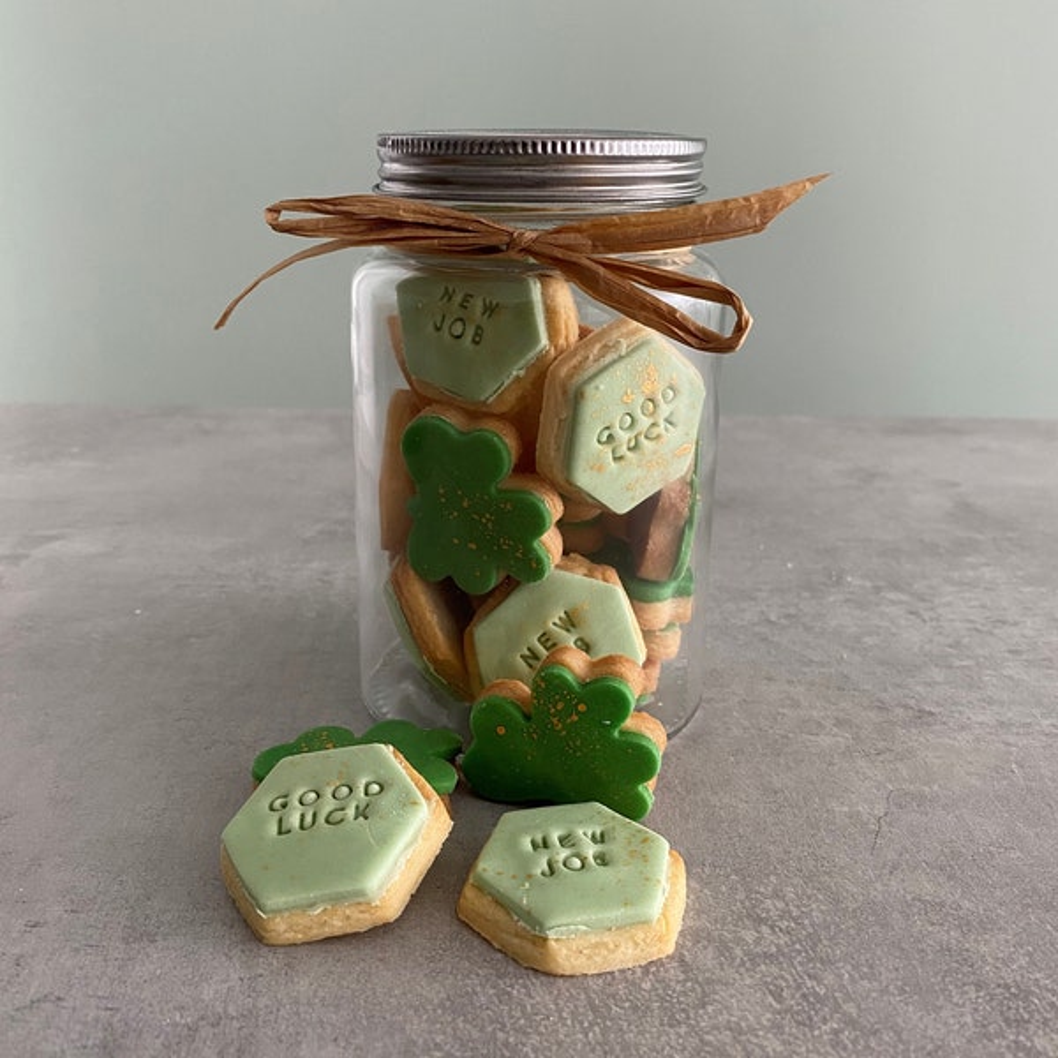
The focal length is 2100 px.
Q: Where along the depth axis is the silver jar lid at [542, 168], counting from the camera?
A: approx. 16.6 inches
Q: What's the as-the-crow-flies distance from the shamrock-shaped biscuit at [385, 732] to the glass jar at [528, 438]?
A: approx. 2.8 inches
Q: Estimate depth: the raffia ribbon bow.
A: approx. 16.6 inches
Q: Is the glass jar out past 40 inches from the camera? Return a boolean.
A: false
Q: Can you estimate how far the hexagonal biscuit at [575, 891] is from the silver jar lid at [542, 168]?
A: approx. 5.6 inches
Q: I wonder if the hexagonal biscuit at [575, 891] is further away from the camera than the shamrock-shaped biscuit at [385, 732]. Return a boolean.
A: false
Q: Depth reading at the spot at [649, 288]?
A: approx. 17.1 inches
